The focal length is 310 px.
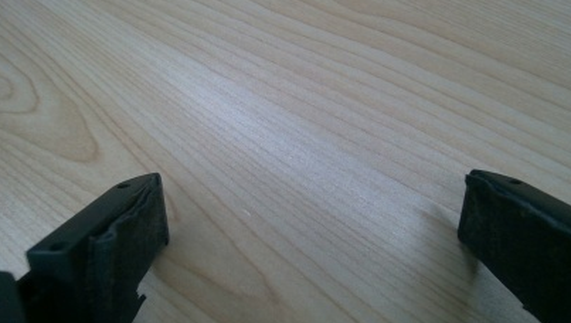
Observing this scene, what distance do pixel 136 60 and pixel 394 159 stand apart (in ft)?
0.373

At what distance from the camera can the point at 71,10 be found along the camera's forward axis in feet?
0.479

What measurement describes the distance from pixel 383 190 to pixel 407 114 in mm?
35

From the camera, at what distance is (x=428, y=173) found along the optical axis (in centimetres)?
10.8

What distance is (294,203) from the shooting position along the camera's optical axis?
0.337ft

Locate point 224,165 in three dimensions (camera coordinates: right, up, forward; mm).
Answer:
(-22, -1, 109)

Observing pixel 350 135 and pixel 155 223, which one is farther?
pixel 350 135

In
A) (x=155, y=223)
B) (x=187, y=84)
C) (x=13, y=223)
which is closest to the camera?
(x=155, y=223)

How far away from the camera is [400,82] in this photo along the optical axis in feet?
0.414

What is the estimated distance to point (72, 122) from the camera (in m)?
0.117

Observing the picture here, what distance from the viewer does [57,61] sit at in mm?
131

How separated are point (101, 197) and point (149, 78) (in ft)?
0.239

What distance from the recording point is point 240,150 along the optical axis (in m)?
0.112

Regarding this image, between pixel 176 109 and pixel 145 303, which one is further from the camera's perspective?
pixel 176 109

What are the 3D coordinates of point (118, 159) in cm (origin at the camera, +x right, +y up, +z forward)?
(-6.0, 0.1, 11.0)

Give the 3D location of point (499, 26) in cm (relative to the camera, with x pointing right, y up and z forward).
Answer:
(10.0, 6.3, 14.2)

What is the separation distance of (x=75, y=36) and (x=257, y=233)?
0.124 metres

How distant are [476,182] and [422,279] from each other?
0.112 ft

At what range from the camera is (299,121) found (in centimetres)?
11.8

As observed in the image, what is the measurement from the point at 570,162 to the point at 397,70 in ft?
0.230

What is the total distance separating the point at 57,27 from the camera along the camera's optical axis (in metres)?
0.140

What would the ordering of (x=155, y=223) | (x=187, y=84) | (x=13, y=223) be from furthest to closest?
(x=187, y=84)
(x=13, y=223)
(x=155, y=223)

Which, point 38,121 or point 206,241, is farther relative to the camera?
point 38,121
